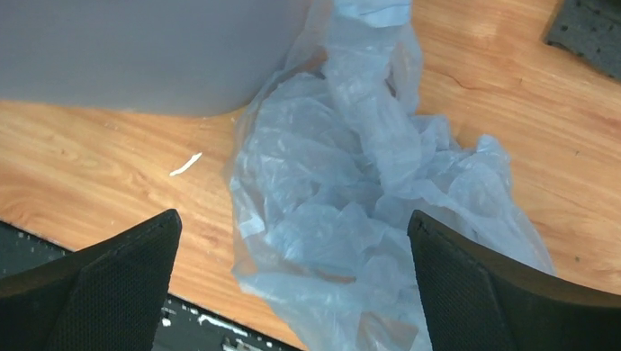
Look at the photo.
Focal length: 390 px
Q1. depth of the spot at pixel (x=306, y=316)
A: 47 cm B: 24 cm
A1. B

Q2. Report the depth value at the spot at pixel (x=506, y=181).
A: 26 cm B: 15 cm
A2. A

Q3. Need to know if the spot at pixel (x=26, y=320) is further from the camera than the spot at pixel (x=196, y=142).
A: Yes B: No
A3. B

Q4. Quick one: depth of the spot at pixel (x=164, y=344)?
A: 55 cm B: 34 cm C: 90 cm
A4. B

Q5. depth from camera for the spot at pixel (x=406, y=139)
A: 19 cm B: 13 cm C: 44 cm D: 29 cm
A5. A

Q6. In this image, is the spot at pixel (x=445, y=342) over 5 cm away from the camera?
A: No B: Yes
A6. B

